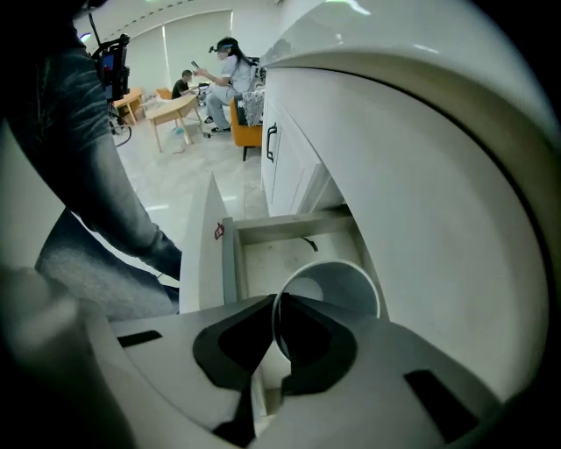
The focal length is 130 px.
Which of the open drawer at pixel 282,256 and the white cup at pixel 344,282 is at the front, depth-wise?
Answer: The white cup
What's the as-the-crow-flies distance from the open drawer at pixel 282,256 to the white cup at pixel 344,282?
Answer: 11.7 cm
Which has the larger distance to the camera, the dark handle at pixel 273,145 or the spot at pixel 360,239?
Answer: The dark handle at pixel 273,145
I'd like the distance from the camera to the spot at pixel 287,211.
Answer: 30.9 cm
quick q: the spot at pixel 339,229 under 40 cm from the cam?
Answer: Yes
